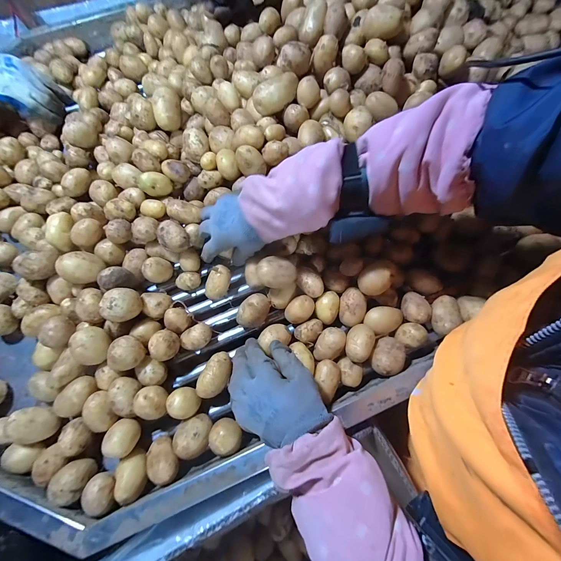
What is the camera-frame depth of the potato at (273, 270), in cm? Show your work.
Opposite edges: (256, 272), (296, 272)
True span across the view ≈ 5.9 cm
Apparent span = 296 - 256 = 40 px
Focal length ≈ 260 px
Depth = focal length * true span / apparent span = 260 * 5.9 / 40 = 38.4 cm
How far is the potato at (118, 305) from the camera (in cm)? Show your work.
Opposite edges: (99, 305), (142, 305)
True span across the view ≈ 6.2 cm
Apparent span = 142 - 99 = 43 px
Depth = focal length * true span / apparent span = 260 * 6.2 / 43 = 37.5 cm
